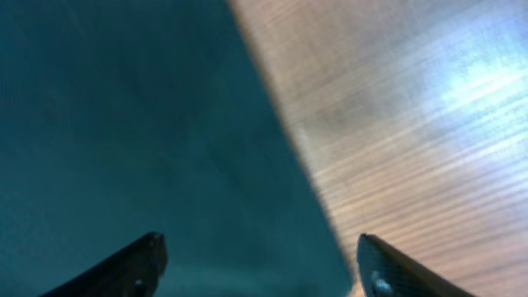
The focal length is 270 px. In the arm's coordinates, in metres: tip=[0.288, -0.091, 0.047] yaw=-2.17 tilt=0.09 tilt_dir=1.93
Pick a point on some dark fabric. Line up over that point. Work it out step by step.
Dark fabric: pixel (145, 149)
Going straight down, the gripper lands at: (267, 160)
Offset right in the image ≈ -0.067 m
Offset up in the image ≈ 0.005 m
Image right, in the arm's axes = (cos(yaw), sin(yaw)) = (cos(-2.17), sin(-2.17)) = (-0.564, -0.826)
Image up, in the arm's axes = (-sin(yaw), cos(yaw)) = (0.826, -0.564)
Move = offset right * image right + offset up * image up = -0.067 * (-0.564, -0.826) + 0.005 * (0.826, -0.564) = (0.042, 0.053) m
New position = tip + move = (0.288, -0.091) + (0.042, 0.053) = (0.330, -0.038) m
Distance to move = sqrt(0.042^2 + 0.053^2) = 0.068 m
Lined up before moving (within 0.02 m)? 0.068 >= 0.02, so no
